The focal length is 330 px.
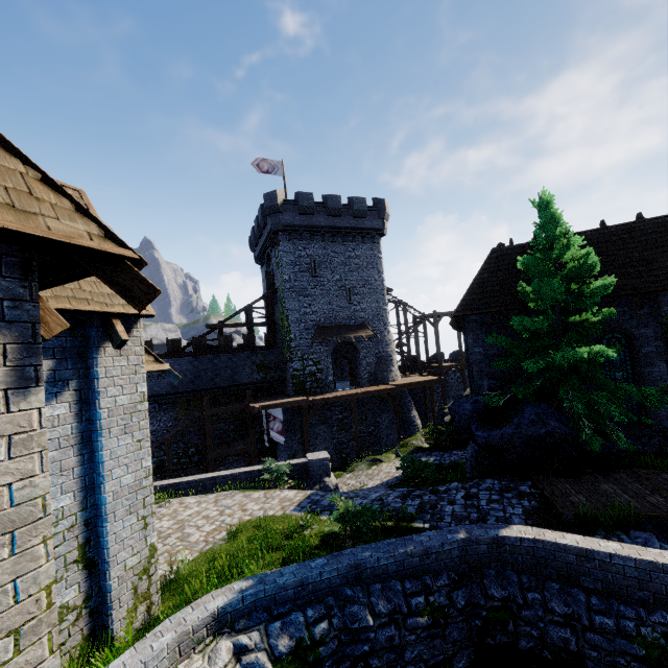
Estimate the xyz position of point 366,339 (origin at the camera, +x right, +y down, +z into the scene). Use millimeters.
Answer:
(2882, 503, 29281)

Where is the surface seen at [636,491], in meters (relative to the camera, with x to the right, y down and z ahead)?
(8.52, 4.43, 9.42)

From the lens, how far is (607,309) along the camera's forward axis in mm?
11477

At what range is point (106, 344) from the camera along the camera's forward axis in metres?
6.23

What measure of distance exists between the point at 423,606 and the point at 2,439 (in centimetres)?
723

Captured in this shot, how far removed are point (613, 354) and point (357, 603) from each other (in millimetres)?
9348

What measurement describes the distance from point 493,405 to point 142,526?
1036 centimetres

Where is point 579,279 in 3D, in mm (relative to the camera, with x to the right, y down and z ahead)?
(8383, -1869, 11391)

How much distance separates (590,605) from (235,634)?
21.0 ft

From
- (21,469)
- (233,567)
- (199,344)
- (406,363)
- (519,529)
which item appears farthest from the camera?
(406,363)

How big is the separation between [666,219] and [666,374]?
6446mm

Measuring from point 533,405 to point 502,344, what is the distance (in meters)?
2.41

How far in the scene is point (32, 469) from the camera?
282 cm

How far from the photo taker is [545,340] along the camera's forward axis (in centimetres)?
1195

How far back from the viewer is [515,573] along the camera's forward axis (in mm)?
6879

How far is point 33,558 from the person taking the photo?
276cm

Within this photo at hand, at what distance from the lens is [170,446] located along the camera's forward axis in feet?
74.1

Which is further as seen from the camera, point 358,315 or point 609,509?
point 358,315

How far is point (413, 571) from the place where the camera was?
6816 millimetres

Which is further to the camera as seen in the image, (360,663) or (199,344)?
(199,344)

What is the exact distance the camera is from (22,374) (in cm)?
282

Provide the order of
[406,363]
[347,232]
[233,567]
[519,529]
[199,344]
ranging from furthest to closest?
1. [406,363]
2. [347,232]
3. [199,344]
4. [233,567]
5. [519,529]

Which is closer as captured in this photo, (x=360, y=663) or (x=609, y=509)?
(x=360, y=663)
